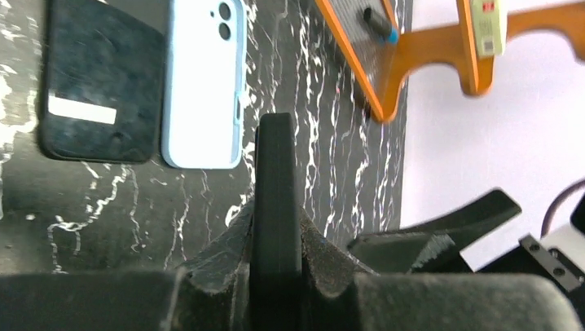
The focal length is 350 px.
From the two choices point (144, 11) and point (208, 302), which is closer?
point (208, 302)

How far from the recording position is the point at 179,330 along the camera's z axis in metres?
0.039

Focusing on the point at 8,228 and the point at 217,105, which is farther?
the point at 217,105

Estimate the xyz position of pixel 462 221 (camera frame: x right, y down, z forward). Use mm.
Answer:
(114, 38, 240)

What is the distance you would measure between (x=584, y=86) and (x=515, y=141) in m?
0.143

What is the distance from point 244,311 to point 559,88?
0.804 m

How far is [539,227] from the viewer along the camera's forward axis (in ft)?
2.182

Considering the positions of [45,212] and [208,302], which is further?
[45,212]

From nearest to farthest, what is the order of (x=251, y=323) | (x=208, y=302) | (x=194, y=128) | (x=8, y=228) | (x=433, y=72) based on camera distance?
(x=208, y=302) → (x=251, y=323) → (x=8, y=228) → (x=194, y=128) → (x=433, y=72)

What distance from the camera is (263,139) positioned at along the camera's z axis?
0.117 meters

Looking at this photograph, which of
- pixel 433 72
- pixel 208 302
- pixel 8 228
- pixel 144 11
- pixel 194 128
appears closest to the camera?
pixel 208 302

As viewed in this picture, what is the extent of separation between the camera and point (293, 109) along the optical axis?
399mm

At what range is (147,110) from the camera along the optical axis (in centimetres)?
23.6

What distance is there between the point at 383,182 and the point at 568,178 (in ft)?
1.097

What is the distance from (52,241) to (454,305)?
223mm

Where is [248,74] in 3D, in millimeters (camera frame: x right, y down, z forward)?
(-41, -86, 333)

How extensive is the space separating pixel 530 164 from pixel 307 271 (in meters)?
0.756

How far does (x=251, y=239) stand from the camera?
101mm

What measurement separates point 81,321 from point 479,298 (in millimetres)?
37

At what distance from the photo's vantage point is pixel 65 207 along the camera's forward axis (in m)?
0.199

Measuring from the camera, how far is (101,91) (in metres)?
0.211

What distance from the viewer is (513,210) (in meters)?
0.238

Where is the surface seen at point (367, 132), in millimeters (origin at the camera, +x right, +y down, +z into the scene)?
(125, -55, 592)
